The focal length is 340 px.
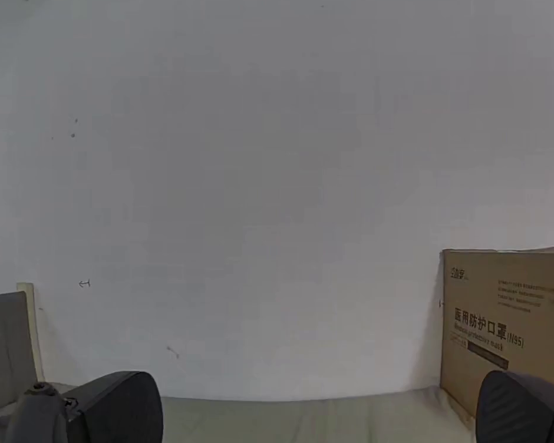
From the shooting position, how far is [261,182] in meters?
1.08

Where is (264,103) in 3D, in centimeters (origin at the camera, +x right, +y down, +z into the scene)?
(-4.9, -40.0, 109.9)

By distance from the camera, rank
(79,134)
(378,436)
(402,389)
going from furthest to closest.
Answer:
1. (79,134)
2. (402,389)
3. (378,436)

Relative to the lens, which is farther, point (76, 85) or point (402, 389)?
point (76, 85)

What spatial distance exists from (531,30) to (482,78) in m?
0.49

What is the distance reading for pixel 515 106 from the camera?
106.8cm

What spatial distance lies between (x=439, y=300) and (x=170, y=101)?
117.1 cm

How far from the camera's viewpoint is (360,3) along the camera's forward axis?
1.12 meters

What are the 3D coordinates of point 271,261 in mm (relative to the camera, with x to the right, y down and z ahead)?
(-17, 126, 1059)

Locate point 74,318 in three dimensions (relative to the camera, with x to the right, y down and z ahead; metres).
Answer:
(-0.747, 0.346, 1.057)

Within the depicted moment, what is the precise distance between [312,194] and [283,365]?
1.862 ft

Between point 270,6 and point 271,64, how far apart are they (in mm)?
273

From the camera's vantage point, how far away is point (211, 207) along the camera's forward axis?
1.08 meters

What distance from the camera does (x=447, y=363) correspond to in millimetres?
966

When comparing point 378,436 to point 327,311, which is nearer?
point 378,436

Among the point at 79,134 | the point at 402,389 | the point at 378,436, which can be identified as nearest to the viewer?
the point at 378,436

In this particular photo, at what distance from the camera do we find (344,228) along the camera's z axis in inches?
41.82

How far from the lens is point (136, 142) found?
3.611 feet

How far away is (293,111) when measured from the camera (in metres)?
1.09

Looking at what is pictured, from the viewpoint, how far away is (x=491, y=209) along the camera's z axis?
1047mm

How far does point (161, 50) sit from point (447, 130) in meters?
1.10

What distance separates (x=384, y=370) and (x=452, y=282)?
0.38 meters

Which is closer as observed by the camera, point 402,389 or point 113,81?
point 402,389
